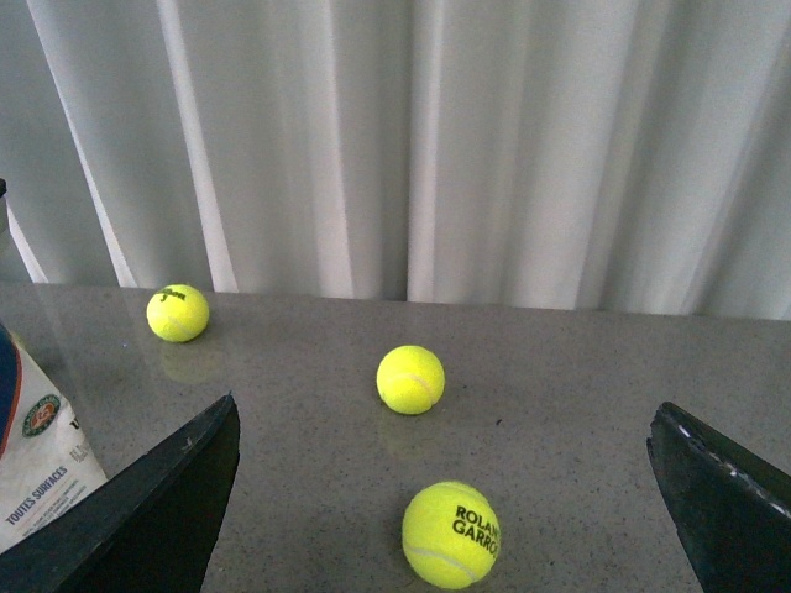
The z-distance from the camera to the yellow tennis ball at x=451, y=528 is 31.7 centimeters.
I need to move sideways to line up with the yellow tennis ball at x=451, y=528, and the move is 2.8 centimeters right.
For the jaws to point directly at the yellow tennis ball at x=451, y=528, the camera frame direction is down.
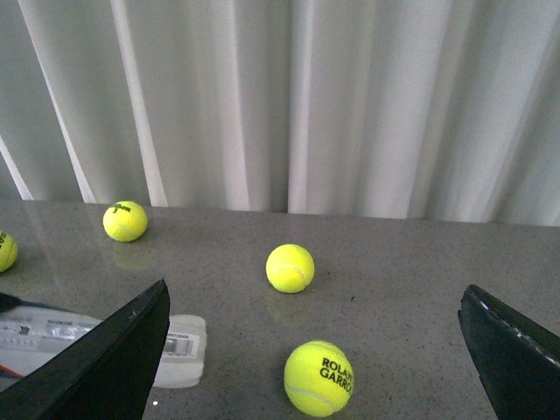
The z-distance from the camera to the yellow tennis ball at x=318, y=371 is 31.8 centimeters.
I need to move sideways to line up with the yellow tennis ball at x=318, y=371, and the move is 2.6 centimeters right.
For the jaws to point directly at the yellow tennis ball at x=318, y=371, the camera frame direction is down.
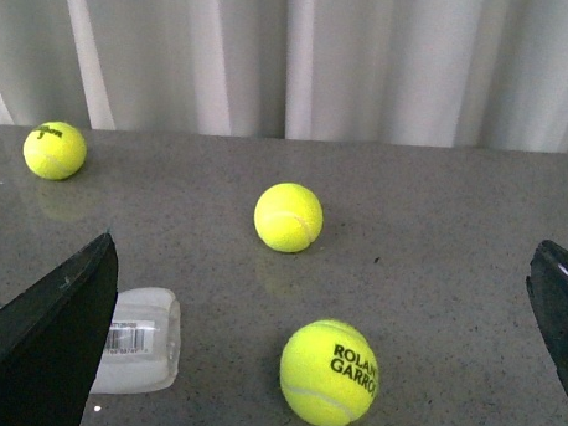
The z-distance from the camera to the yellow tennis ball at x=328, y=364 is 31.8 centimeters.
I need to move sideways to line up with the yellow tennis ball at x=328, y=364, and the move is 2.6 centimeters right.
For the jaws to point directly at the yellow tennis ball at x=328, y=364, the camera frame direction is down.
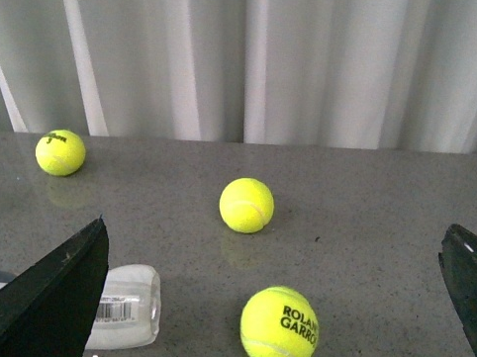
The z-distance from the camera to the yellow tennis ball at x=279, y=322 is 31.9 centimeters.
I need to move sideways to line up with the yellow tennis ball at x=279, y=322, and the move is 2.8 centimeters right.
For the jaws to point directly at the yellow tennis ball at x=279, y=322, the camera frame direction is down.
